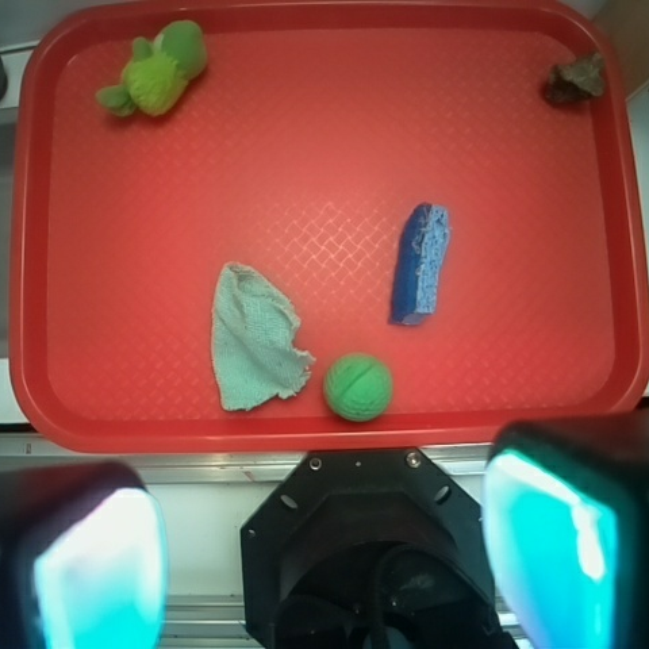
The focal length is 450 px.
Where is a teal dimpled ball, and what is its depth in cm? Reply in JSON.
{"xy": [357, 388], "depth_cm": 25.2}
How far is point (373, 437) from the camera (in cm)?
26.5
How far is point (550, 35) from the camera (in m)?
0.300
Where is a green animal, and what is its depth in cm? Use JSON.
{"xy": [154, 69], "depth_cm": 25.8}
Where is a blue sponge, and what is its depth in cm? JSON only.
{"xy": [419, 262], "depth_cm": 25.8}
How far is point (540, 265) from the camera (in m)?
0.292
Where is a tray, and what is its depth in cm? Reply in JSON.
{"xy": [323, 81], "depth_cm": 29.6}
